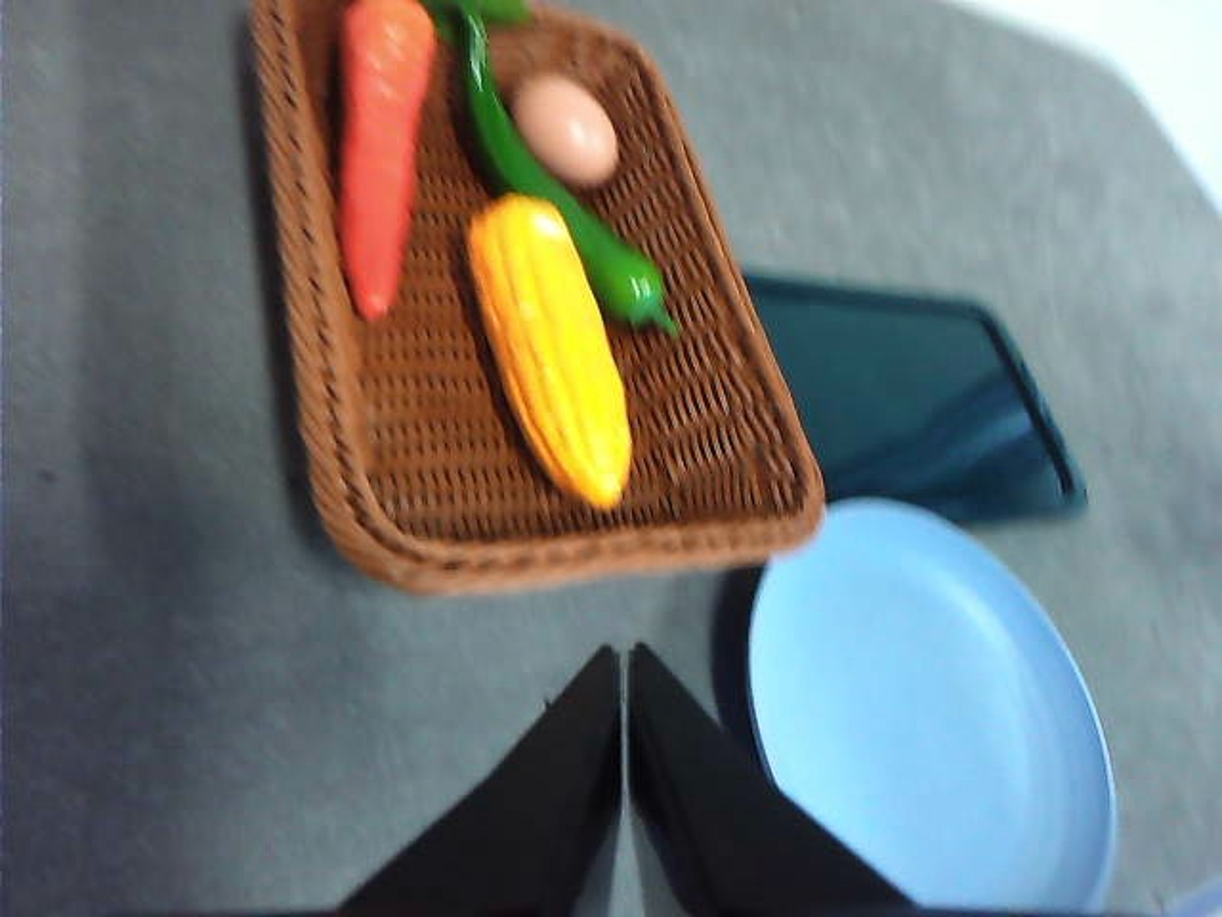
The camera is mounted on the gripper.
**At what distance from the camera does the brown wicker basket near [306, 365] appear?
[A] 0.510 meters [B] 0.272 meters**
[B] 0.272 meters

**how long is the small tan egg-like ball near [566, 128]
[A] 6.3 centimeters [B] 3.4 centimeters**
[A] 6.3 centimeters

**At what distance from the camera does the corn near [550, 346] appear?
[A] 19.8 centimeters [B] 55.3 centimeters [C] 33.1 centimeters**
[C] 33.1 centimeters

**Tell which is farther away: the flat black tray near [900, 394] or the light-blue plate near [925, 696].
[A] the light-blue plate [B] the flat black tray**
[B] the flat black tray

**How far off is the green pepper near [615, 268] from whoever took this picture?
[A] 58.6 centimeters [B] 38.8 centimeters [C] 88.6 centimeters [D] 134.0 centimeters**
[B] 38.8 centimeters

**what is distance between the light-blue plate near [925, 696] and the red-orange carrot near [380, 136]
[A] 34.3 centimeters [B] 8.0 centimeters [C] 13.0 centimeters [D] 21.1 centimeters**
[A] 34.3 centimeters

